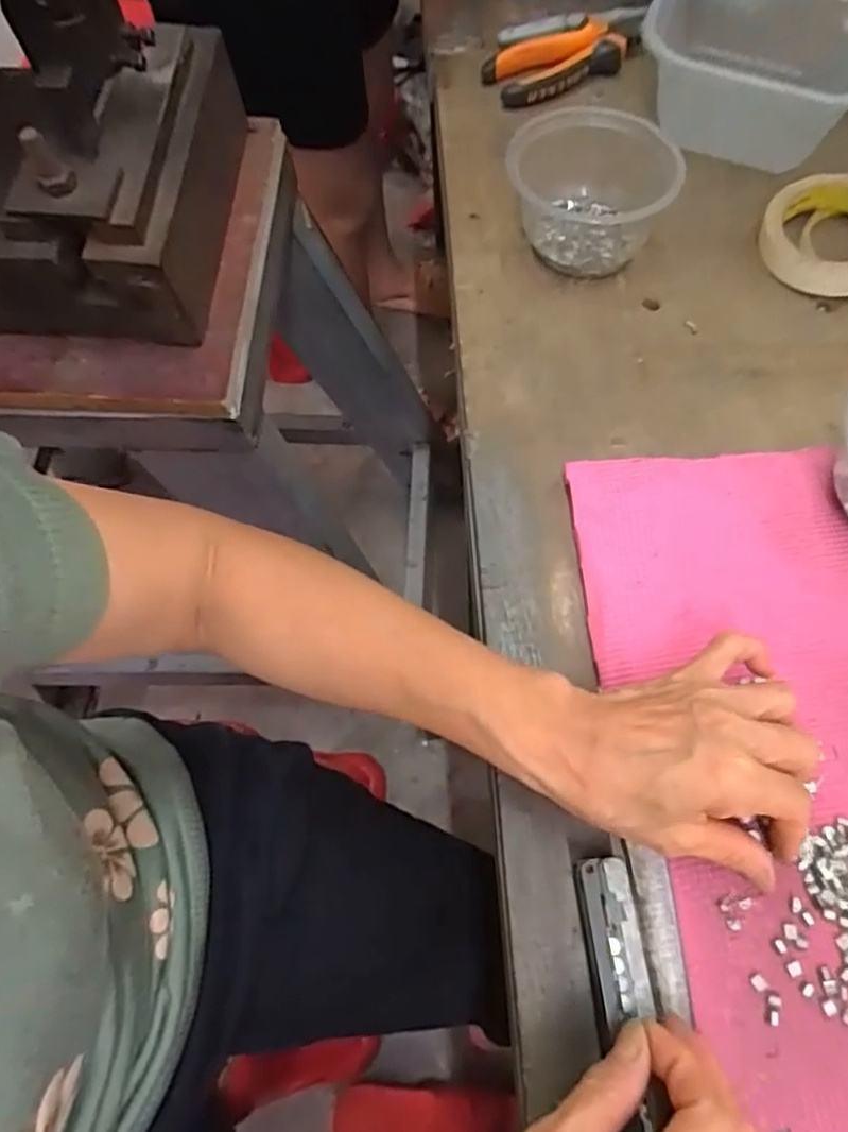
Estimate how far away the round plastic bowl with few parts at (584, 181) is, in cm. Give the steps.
Opposite edges: (508, 175), (686, 175)
Physical size ≈ 12.6 cm
Apparent size = 686 - 508 = 178 px
Focal length ≈ 700 px
Depth = focal length × physical size / apparent size = 700 × 12.6 / 178 = 49.6 cm
